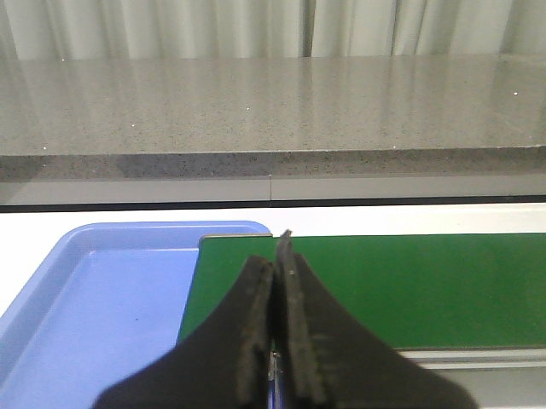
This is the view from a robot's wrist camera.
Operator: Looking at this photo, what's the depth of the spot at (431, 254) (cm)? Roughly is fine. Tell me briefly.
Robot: The range from the camera to the spot at (431, 254) is 42 centimetres.
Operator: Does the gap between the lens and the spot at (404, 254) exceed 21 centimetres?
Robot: Yes
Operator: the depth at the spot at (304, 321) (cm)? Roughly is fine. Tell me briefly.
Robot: From the lens, the spot at (304, 321) is about 8 centimetres away.
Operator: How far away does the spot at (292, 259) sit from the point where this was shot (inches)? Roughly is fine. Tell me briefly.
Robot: The spot at (292, 259) has a depth from the camera of 4 inches.
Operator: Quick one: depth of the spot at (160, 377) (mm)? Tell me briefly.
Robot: In this image, the depth of the spot at (160, 377) is roughly 60 millimetres.
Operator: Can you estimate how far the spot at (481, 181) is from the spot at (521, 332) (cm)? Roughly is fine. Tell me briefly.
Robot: distance from the spot at (521, 332) to the spot at (481, 181) is roughly 33 centimetres
